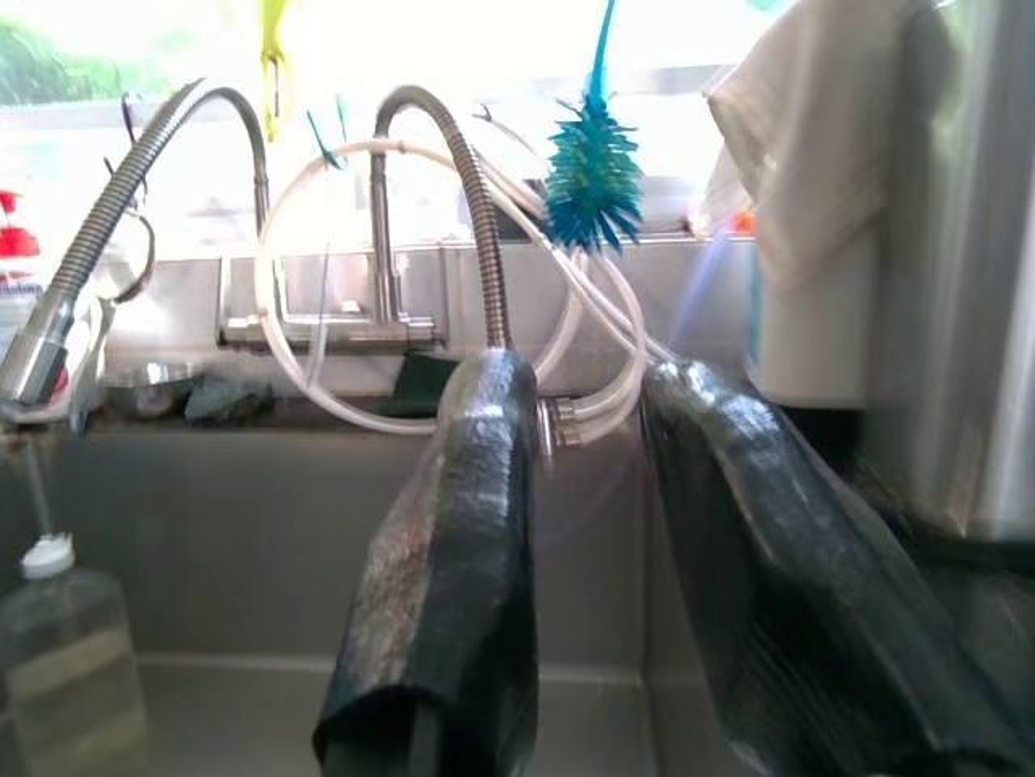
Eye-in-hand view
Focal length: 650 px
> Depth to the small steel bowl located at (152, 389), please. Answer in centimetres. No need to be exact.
53 centimetres
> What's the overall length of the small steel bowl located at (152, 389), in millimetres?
74 millimetres
